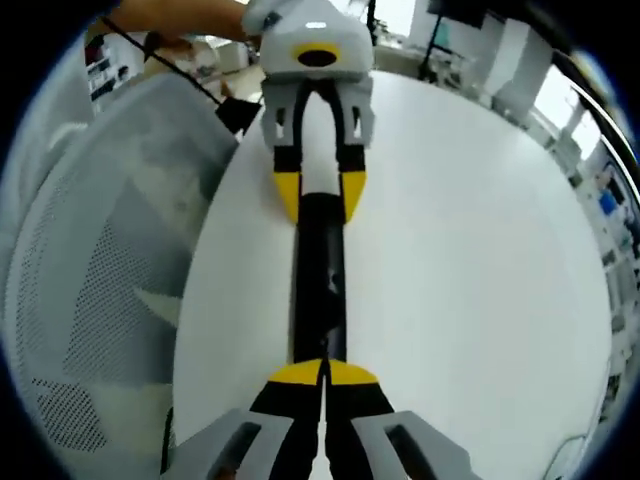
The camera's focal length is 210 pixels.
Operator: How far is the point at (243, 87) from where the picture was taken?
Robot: Around 69.9 in.
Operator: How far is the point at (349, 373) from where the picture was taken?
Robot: Around 3.4 in.
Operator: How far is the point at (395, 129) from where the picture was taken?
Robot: Around 10.8 in.
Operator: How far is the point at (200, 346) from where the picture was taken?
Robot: Around 5.6 in.
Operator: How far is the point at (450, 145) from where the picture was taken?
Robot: Around 10.8 in.
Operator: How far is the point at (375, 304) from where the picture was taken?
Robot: Around 6.5 in.
